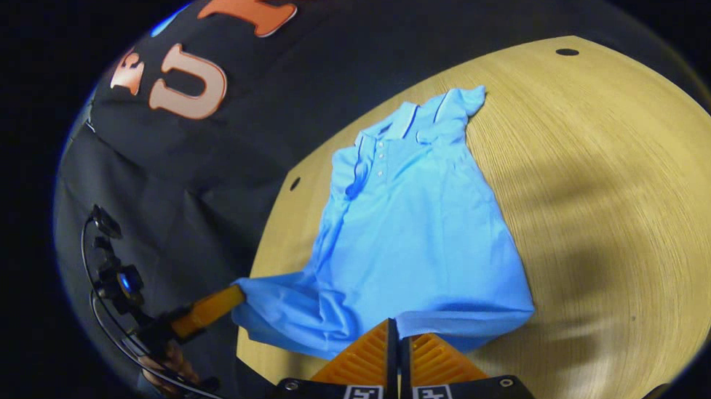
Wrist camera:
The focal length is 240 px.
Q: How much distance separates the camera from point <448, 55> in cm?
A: 43.2 centimetres
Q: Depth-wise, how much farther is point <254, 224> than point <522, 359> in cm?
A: 75.1 centimetres
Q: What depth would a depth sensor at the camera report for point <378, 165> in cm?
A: 39.4 centimetres
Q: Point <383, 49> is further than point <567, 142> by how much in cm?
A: 28.0 centimetres
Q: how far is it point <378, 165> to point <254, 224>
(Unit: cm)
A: 64.4 centimetres
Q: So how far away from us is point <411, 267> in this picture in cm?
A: 21.8 centimetres
